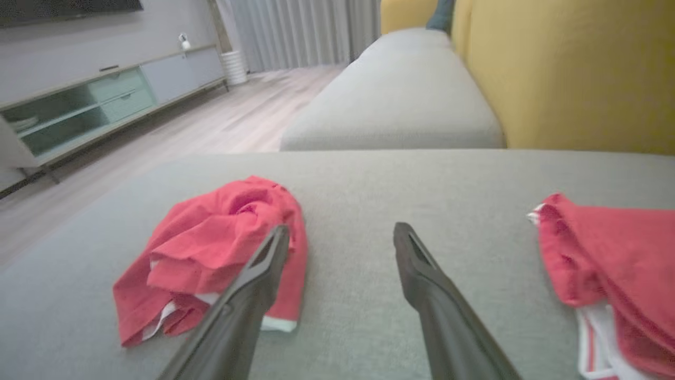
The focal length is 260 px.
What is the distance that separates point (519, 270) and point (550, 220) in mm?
55

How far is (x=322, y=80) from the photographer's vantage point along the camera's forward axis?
2.783m

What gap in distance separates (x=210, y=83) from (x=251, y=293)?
330.3 cm

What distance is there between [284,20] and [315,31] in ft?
1.467

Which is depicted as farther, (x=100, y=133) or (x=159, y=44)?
(x=159, y=44)

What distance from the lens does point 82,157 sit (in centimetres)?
193.1

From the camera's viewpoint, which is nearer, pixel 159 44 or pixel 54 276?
pixel 54 276

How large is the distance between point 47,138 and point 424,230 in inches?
95.86

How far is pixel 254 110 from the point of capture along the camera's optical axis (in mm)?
2189

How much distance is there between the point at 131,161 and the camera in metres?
1.691

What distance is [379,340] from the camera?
7.75 inches

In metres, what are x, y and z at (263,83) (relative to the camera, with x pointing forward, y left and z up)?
(3.095, 0.885, 1.537)

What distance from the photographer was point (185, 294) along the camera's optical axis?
9.30 inches

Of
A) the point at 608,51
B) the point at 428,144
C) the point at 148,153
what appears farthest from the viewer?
the point at 148,153

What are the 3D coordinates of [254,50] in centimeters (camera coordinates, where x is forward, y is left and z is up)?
(371.3, 120.6, 233.9)

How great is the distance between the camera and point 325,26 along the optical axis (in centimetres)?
329.1

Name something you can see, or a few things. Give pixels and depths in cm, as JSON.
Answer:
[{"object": "low sideboard", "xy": [100, 100], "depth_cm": 178.0}]

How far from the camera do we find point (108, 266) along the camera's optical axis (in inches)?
12.38
